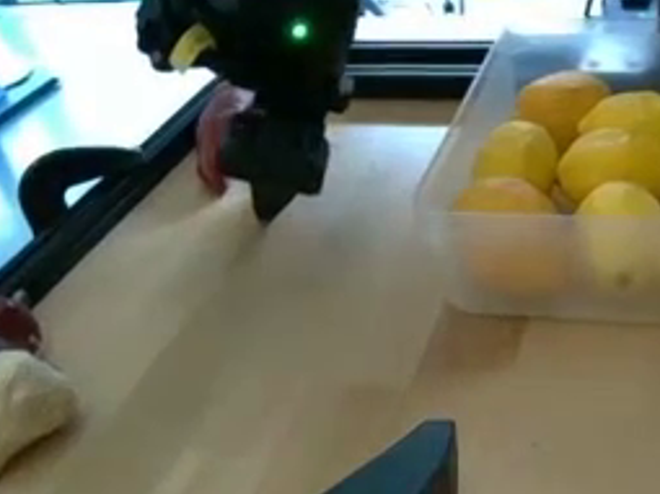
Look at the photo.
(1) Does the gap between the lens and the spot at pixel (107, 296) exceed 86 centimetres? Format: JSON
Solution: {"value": false}
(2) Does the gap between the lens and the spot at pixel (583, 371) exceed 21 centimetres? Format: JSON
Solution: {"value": true}
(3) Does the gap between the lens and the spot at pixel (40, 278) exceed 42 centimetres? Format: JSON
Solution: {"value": true}
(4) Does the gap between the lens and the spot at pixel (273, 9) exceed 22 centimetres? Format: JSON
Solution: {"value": true}
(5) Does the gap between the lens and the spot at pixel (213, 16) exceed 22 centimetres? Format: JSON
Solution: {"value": true}
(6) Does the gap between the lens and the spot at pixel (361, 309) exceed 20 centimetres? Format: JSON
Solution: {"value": true}
